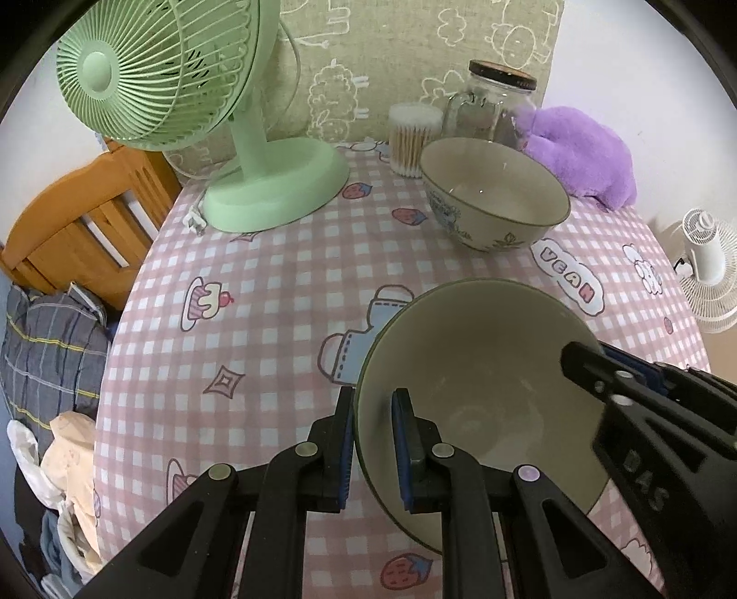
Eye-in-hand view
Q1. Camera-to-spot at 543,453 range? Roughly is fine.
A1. 0.12 m.

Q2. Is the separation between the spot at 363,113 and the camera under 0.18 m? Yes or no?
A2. No.

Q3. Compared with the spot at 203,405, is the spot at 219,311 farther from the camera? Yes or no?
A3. Yes.

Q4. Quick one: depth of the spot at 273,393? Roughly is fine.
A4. 0.17 m.

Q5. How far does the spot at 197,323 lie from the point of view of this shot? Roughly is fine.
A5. 0.20 m.

